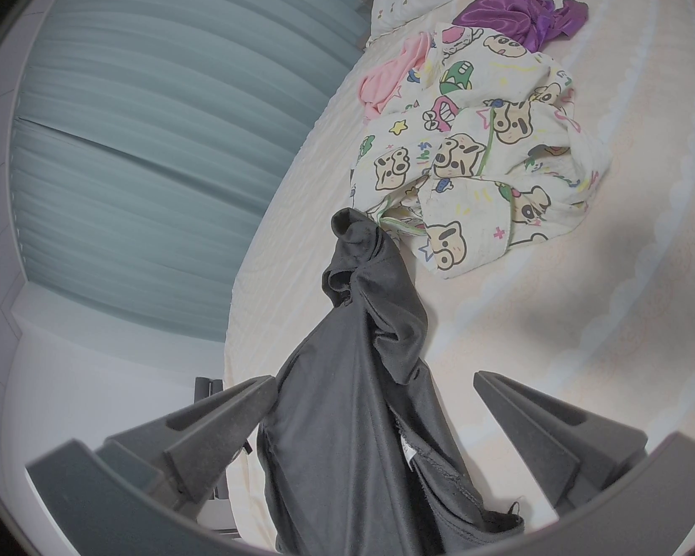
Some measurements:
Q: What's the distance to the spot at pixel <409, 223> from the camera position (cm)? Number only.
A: 20.9
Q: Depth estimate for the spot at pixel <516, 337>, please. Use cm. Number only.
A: 12.2
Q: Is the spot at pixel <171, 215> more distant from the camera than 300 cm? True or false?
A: false
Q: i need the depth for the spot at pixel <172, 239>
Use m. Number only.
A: 1.404
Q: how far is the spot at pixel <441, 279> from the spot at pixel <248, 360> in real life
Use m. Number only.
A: 0.682
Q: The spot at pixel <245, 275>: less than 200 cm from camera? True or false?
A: true
